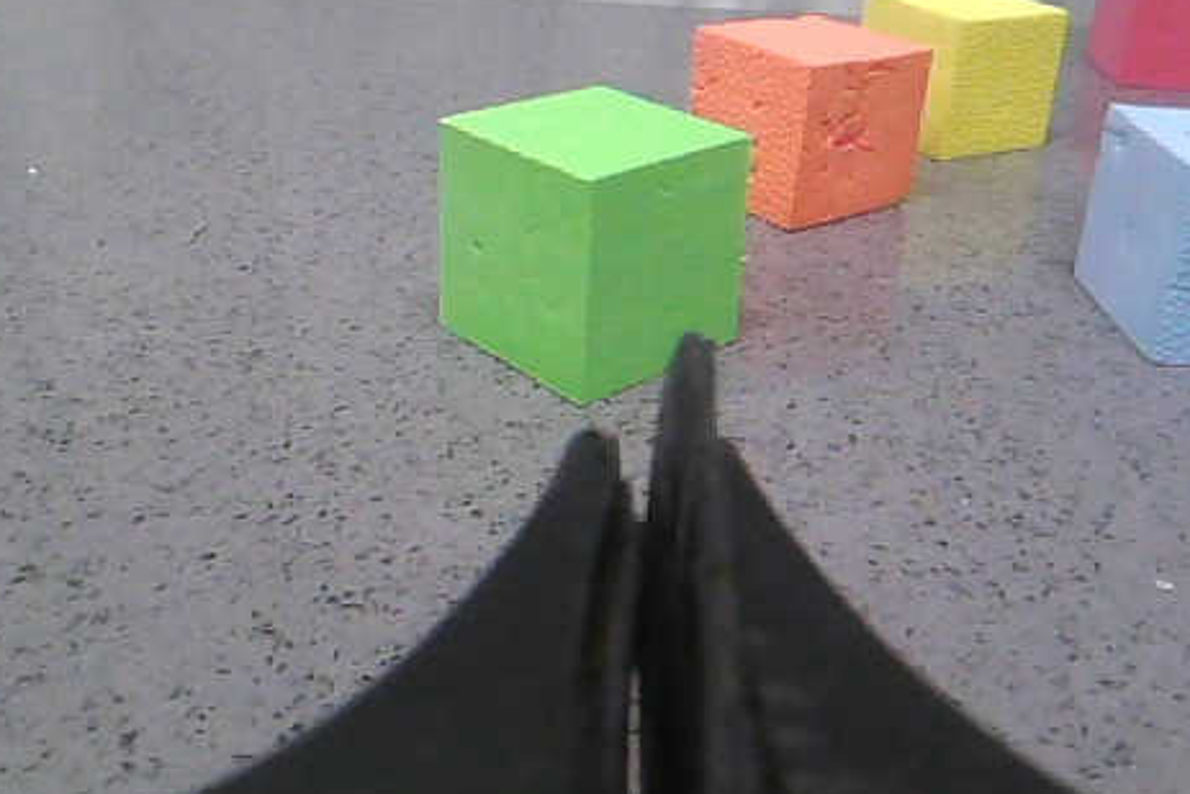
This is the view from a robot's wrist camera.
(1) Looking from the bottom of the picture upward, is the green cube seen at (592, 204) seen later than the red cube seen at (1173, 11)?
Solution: no
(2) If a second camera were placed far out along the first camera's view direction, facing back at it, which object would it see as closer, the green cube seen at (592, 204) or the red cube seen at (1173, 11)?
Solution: the red cube
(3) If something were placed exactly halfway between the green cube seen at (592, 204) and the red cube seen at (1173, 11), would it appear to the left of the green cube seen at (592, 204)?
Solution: no
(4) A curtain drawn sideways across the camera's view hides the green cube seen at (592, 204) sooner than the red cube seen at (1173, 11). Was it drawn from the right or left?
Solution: left
